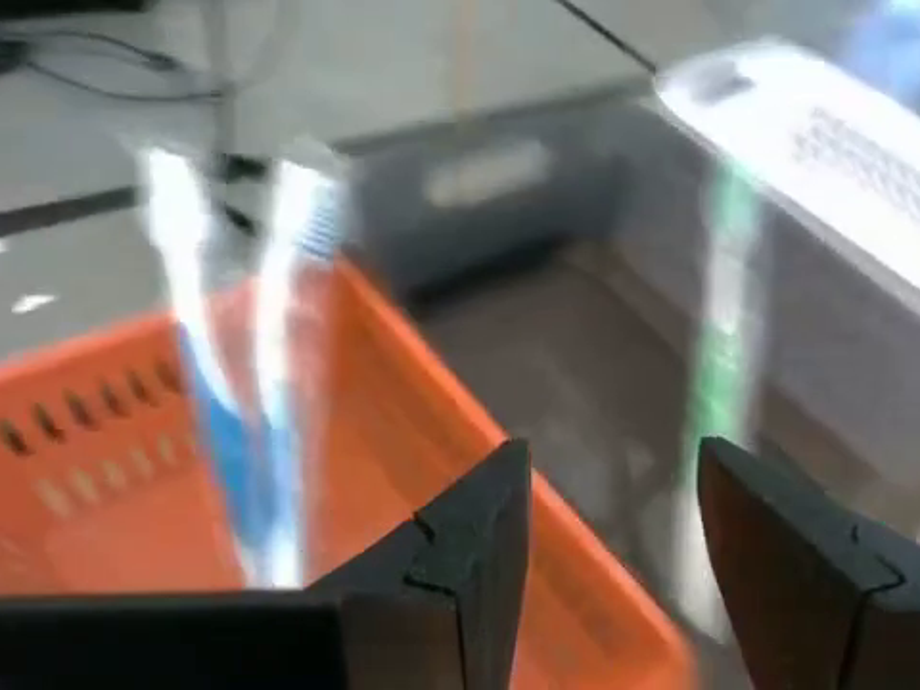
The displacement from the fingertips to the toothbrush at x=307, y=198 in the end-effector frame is 8.0 centimeters to the left, 3.6 centimeters up and 8.2 centimeters forward.
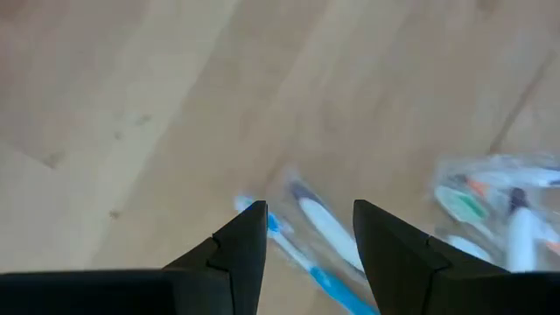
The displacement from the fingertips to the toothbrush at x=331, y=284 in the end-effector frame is 2.2 centimeters to the right, 8.6 centimeters down and 5.2 centimeters forward.
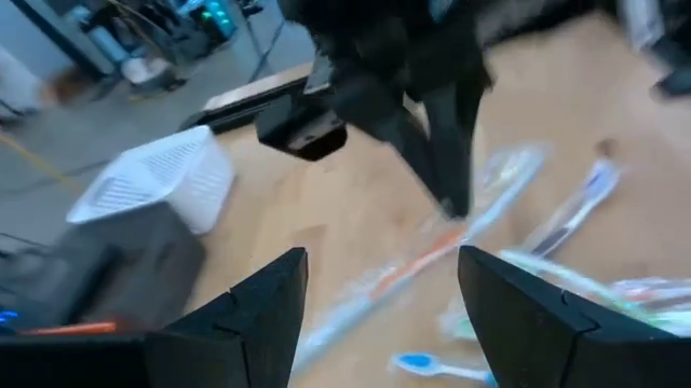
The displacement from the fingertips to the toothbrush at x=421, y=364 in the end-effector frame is 4.1 centimeters to the right, 13.8 centimeters down and 9.3 centimeters forward.
